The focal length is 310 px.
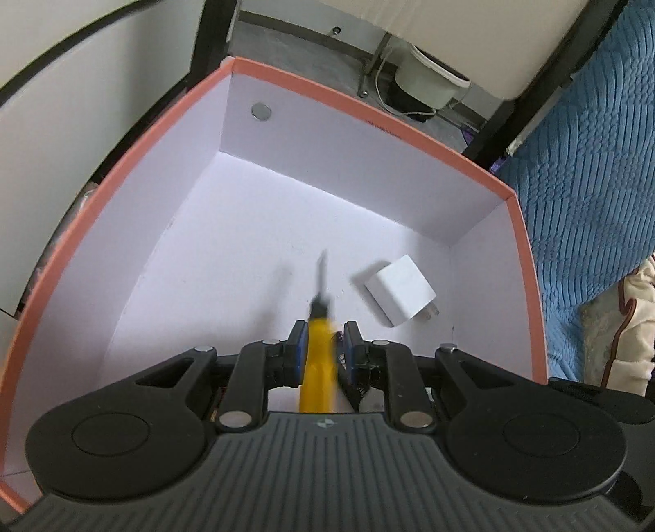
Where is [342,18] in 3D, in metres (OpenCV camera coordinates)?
(0.089, -1.331, 1.330)

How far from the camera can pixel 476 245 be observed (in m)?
0.310

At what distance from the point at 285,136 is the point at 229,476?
1.009ft

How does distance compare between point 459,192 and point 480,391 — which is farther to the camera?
point 459,192

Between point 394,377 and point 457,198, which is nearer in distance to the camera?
point 394,377

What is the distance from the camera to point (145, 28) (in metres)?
0.287

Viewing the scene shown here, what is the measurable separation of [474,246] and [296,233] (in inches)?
7.72

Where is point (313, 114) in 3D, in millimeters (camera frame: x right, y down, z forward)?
(-12, -137, 273)

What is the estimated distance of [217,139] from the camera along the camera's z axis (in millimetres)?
307

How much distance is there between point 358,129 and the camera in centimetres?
27.7

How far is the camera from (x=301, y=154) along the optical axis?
0.315 metres

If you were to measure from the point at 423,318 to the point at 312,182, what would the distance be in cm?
19.5

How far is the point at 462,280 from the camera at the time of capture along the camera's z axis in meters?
0.313

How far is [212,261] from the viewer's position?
0.887ft

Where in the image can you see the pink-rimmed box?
(367, 111)

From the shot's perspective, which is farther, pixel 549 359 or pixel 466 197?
pixel 549 359

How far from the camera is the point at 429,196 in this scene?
0.320m

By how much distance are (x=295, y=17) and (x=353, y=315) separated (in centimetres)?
179.2

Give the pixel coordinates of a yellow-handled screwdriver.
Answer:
(319, 360)
